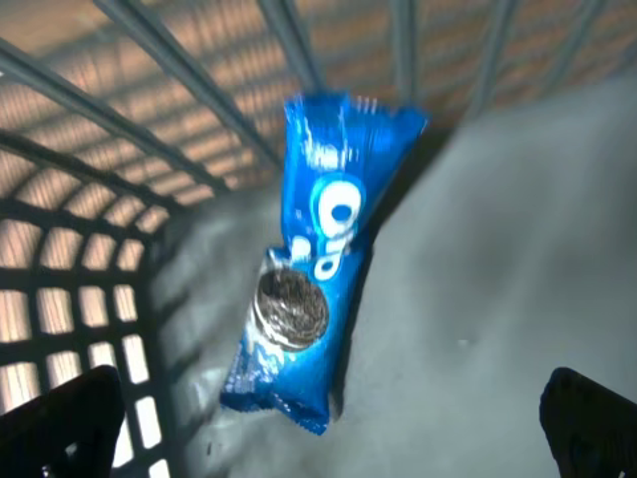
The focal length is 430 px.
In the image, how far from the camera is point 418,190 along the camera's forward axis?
242 mm

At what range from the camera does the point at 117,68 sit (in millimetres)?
130

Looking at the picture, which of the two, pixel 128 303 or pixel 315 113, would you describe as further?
pixel 128 303

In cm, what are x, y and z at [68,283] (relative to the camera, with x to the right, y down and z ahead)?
(-12.1, 2.2, 21.1)

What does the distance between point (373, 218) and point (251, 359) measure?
0.101 m

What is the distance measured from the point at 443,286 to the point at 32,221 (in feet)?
0.665

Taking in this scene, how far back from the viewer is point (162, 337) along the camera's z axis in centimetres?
25.8

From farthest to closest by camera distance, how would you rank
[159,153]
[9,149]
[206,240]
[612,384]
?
[206,240] → [612,384] → [159,153] → [9,149]

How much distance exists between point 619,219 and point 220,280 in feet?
0.731

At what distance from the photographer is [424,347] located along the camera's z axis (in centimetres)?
23.4

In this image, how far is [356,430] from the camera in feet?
0.778

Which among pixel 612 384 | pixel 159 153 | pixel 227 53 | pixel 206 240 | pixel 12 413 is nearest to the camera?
pixel 12 413

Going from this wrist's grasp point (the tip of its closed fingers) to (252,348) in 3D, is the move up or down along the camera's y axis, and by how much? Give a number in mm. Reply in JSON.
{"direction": "down", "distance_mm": 23}

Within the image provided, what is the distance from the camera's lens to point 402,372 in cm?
23.5

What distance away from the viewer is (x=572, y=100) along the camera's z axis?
229 mm

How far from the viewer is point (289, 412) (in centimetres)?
22.4

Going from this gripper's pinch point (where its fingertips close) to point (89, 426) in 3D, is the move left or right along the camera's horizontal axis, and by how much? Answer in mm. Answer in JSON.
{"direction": "left", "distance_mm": 49}

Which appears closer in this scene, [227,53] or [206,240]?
[227,53]

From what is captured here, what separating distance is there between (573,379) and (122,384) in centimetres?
21.7

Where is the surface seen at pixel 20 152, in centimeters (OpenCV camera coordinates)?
(-11.0, -3.2, 16.0)

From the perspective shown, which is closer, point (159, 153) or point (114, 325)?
point (159, 153)

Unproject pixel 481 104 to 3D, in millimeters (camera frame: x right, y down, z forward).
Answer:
(84, -70, 220)

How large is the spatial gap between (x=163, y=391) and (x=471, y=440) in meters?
0.174

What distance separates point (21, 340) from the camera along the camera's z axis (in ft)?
0.605

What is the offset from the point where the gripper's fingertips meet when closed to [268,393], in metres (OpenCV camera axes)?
(-0.027, 0.046, 0.128)

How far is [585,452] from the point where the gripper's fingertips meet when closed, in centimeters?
5.2

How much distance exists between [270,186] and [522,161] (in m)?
0.141
